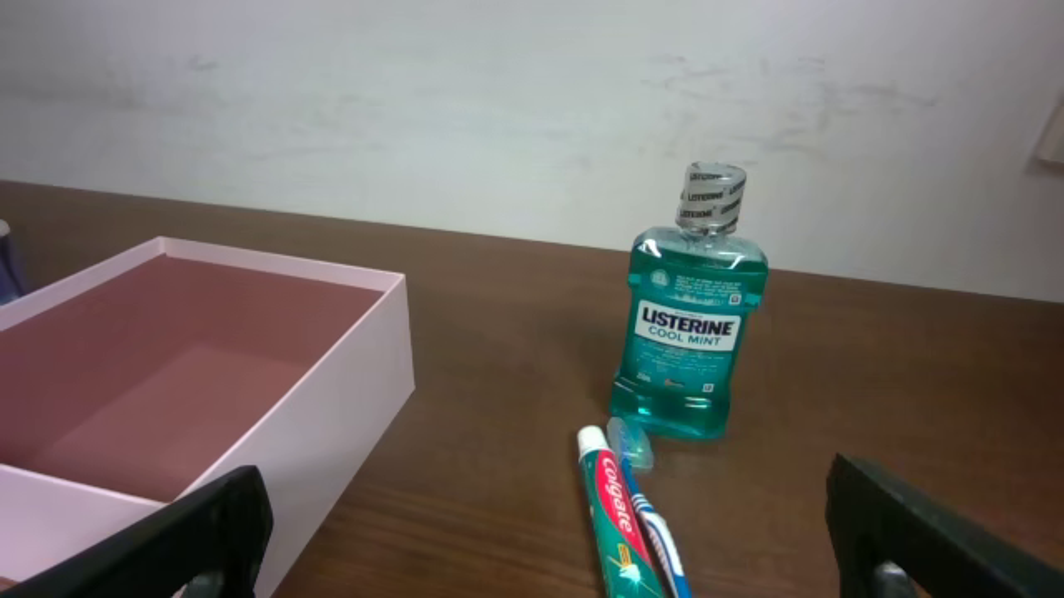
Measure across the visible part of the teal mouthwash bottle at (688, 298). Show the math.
Physical span ≈ 7.1 cm
Edges: (628, 283), (749, 313)
Apparent span = √((749 − 628)² + (313 − 283)²) = 125 px
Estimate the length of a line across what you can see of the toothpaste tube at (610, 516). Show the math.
Physical span ≈ 2.2 cm
Edges: (592, 523), (633, 508)
Apparent span = √((633 − 592)² + (523 − 508)²) = 44 px
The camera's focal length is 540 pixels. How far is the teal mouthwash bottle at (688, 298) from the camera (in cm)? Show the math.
Depth = focal length × physical span ÷ apparent span = 540 × 7.1 ÷ 125 = 30.7 cm
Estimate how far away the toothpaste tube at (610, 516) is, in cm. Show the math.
Depth = focal length × physical span ÷ apparent span = 540 × 2.2 ÷ 44 = 27.0 cm
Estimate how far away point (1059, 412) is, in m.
0.398
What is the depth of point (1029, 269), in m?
0.546
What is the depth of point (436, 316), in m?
0.485
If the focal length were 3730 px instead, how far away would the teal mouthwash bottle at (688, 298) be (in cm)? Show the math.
Depth = focal length × physical span ÷ apparent span = 3730 × 7.1 ÷ 125 = 211.9 cm
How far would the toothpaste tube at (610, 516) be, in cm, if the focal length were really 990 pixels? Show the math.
Depth = focal length × physical span ÷ apparent span = 990 × 2.2 ÷ 44 = 49.5 cm
